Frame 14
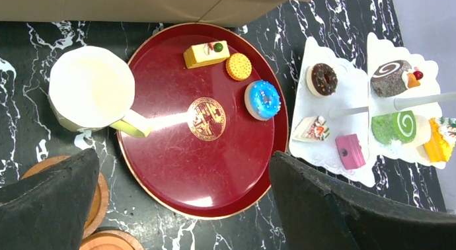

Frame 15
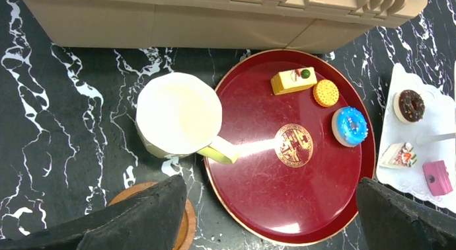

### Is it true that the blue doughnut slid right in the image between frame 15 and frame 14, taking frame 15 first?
no

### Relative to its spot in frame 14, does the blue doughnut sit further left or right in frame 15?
right

